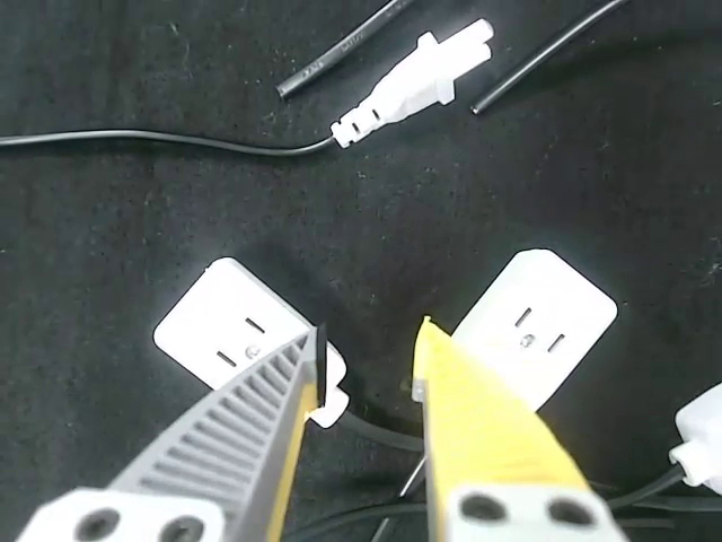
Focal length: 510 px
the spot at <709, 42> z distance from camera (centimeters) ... 16.5
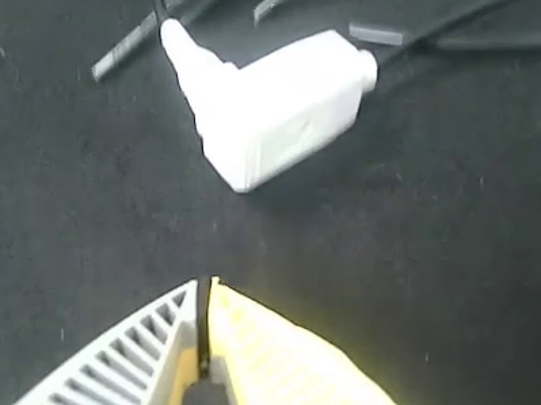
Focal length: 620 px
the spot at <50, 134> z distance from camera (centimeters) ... 19.3
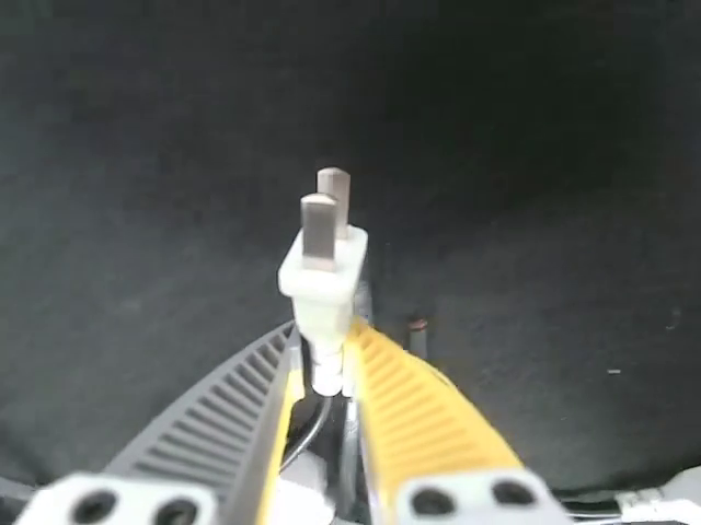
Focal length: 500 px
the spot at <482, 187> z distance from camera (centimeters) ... 13.3
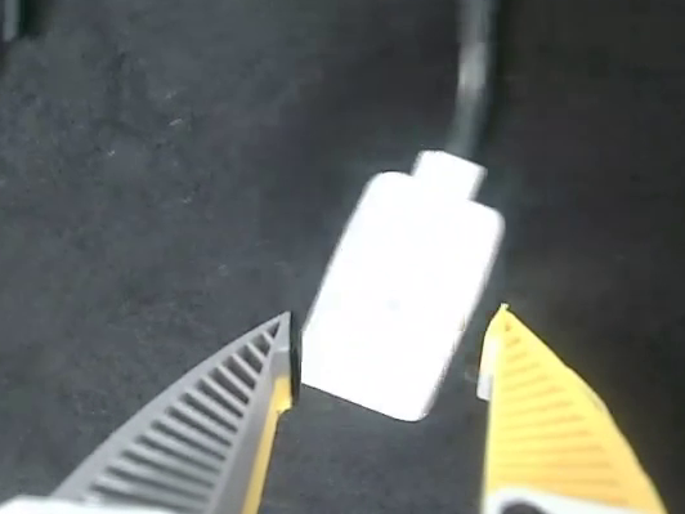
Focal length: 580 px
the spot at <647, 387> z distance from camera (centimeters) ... 14.5
